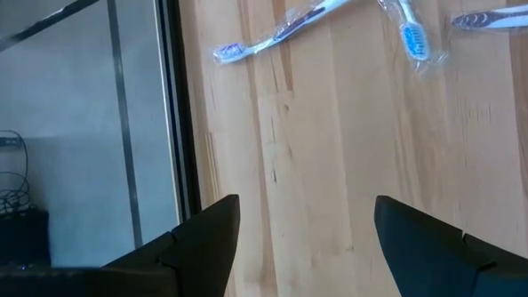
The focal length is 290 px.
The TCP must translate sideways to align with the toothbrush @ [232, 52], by 6.9 centimetres left.
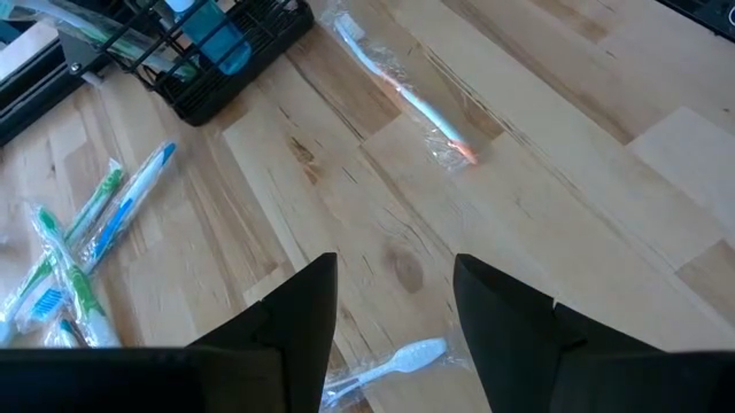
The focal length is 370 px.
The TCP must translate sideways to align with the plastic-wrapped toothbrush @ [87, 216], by 27.0 centimetres left.
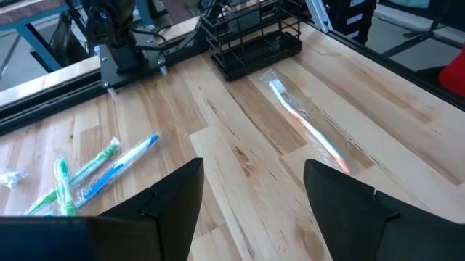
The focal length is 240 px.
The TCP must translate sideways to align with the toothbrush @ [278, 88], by 6.0 centimetres right.
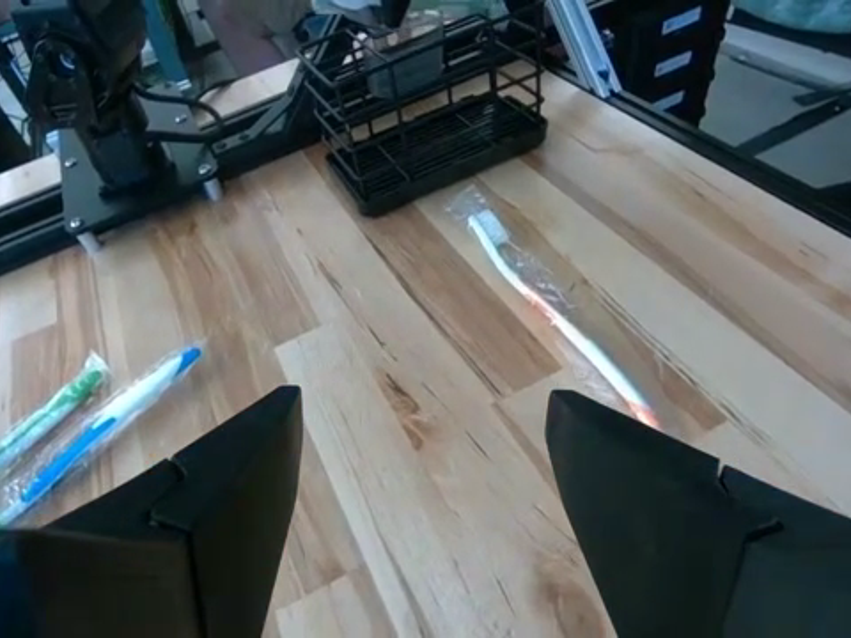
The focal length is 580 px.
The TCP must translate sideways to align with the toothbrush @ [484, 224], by 6.1 centimetres right.
